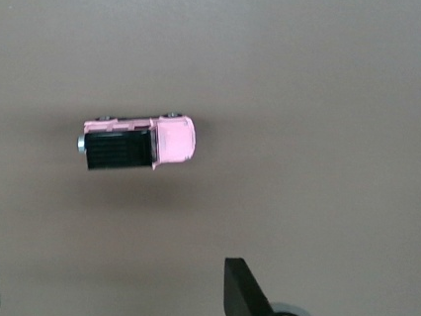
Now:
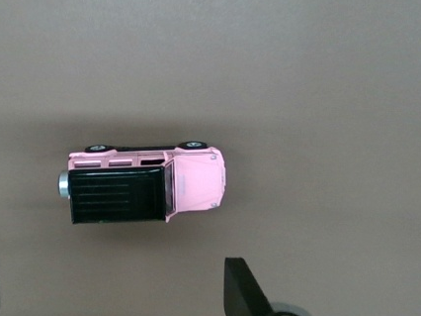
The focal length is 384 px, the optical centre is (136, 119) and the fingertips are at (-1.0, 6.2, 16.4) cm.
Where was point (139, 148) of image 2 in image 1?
[133, 117]
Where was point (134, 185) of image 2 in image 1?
[130, 142]
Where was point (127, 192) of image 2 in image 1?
[125, 147]
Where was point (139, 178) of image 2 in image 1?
[134, 138]
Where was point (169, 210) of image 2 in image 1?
[154, 160]
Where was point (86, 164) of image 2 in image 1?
[96, 130]
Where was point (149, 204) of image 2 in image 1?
[140, 155]
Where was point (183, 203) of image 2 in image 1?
[164, 156]
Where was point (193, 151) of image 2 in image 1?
[171, 119]
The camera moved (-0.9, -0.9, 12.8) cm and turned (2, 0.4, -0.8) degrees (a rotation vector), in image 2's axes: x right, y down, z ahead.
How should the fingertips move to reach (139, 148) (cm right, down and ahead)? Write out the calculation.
Same point in image 1: (133, 117)
Lens distortion: small, but the point shifts too little to triangulate reliably
Depth by eye ≈ 32.6 cm
Right of the camera = (x − centre x) × depth ÷ focal length = (139 − 136) × 32.6 ÷ 384 = 0.3 cm
Down from the camera = (y − centre y) × depth ÷ focal length = (148 − 119) × 32.6 ÷ 384 = 2.5 cm
From the fingertips = (right, down, depth) − fingertips = (0.3, 2.5, 32.6) − (-1.0, 6.2, 16.4) = (1.3, -3.7, 16.2) cm
Between the fingers? no
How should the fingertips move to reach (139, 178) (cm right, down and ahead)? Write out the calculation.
Same point in image 1: (134, 138)
Lens distortion: small
Corrected for the turn = (134, 138) rotated by (-2, -0.4, 0.8) degrees = (131, 151)
Disparity in y = 151 − 178 = -27 px
Pixels from centre = 151 − 119 = 32 px
Depth = (focal length × move down − pixels from centre × move ahead) ÷ disparity = (384 × (-0.9) − 32 × 12.8) ÷ (-27) = (-345.6 − 409.6) ÷ (-27) = -755.2 ÷ (-27) = 28.0 cm
Right of the camera = (x − centre x) × depth ÷ focal length = (139 − 136) × 28.0 ÷ 384 = 0.2 cm
Down from the camera = (y − centre y) × depth ÷ focal length = (178 − 119) × 28.0 ÷ 384 = 4.3 cm
From the fingertips = (right, down, depth) − fingertips = (0.2, 4.3, 28.0) − (-1.0, 6.2, 16.4) = (1.2, -1.9, 11.6) cm
Between the fingers? no
